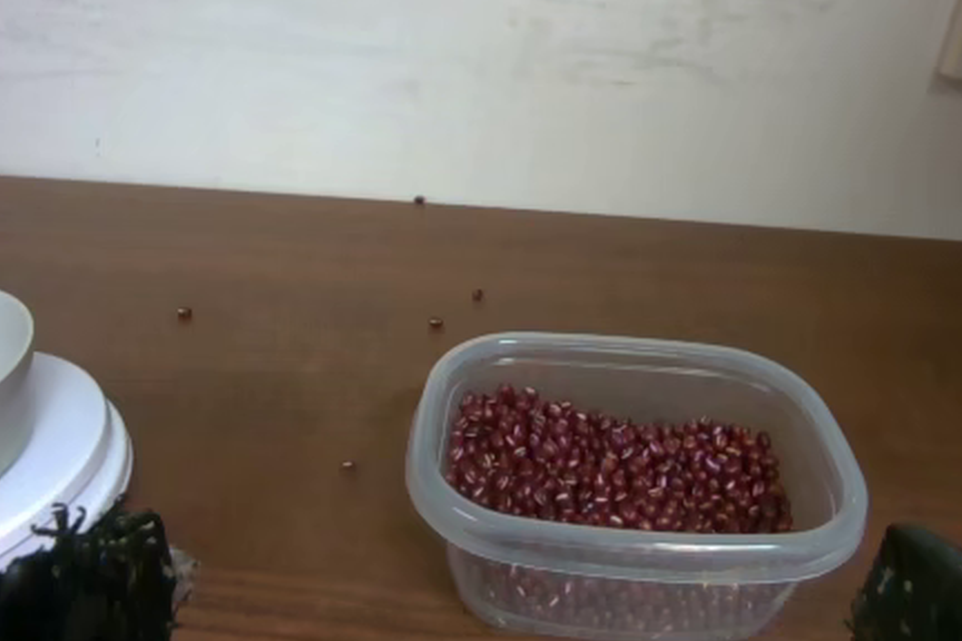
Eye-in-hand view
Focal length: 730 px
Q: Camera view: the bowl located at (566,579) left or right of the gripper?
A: Right.
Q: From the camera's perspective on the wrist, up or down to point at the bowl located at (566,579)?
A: Down.
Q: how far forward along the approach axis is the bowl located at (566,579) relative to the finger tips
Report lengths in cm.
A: 11.1 centimeters.
